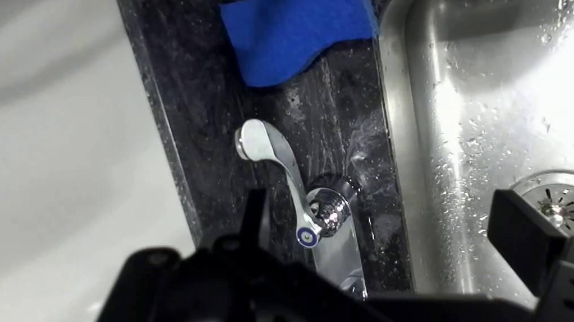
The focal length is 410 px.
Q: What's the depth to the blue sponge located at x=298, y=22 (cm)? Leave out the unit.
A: 30.0
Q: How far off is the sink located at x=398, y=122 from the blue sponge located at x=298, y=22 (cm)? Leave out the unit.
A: 12.3
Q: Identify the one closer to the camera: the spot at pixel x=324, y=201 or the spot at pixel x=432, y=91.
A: spot at pixel x=324, y=201
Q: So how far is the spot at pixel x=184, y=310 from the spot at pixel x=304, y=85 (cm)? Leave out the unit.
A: 25.6
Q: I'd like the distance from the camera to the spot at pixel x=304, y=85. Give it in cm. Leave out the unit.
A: 34.2
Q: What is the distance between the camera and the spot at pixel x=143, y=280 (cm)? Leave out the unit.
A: 10.0
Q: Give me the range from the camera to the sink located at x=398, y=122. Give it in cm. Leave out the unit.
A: 35.1
